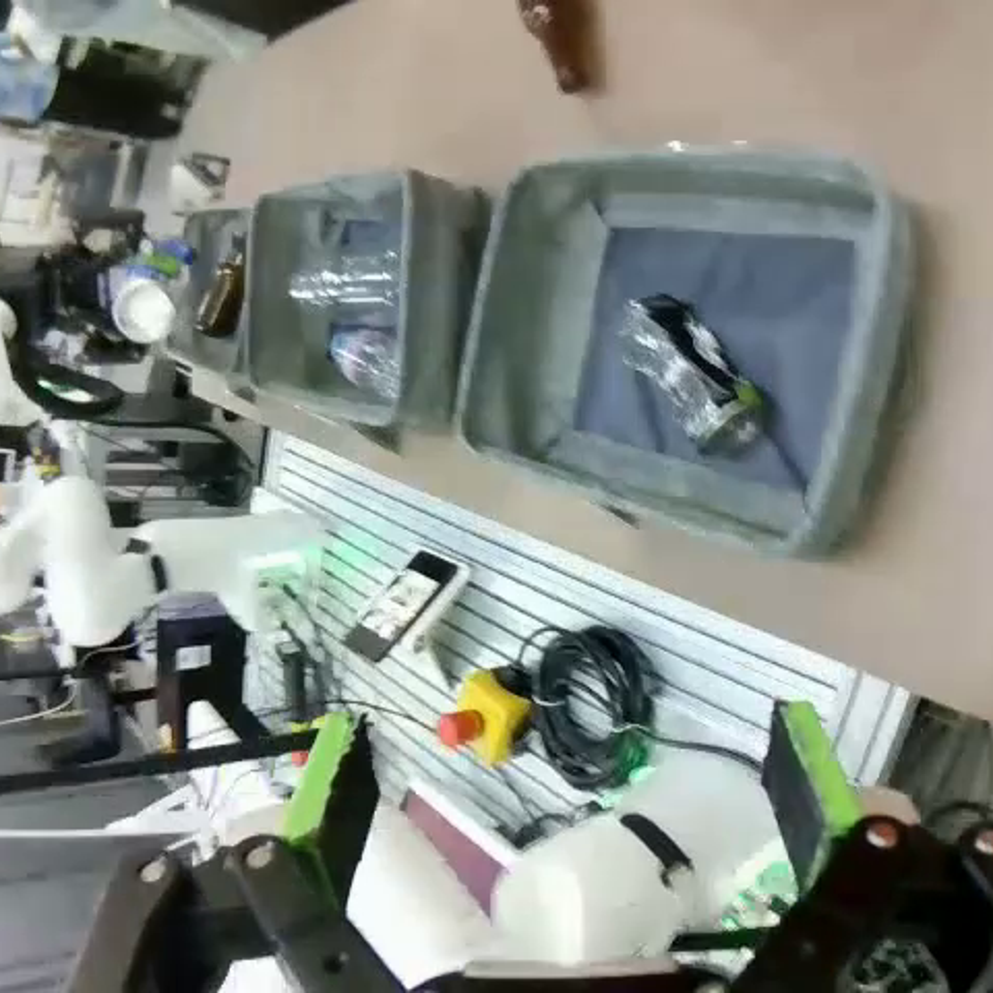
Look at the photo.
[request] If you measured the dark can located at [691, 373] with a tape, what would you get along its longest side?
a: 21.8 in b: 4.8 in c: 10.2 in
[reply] b
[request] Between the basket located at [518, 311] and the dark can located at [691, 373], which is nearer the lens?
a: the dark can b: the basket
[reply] a
